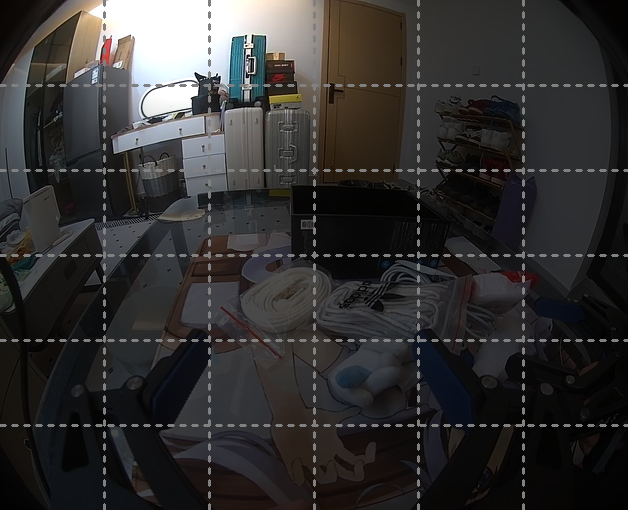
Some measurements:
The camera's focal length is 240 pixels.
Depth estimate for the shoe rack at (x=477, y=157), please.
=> 1.30m
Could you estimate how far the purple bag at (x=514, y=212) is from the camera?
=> 1.01m
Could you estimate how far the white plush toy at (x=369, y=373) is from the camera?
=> 0.14m
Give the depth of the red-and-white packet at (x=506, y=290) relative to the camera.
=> 0.14m
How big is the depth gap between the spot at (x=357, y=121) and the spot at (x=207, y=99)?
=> 0.74m
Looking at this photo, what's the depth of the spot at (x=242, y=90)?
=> 1.42m
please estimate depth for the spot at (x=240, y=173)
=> 1.74m
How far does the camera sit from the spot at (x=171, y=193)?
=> 1.71m
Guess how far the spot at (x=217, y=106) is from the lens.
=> 1.49m
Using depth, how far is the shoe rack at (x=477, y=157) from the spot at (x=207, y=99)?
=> 2.03m
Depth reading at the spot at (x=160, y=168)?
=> 1.54m
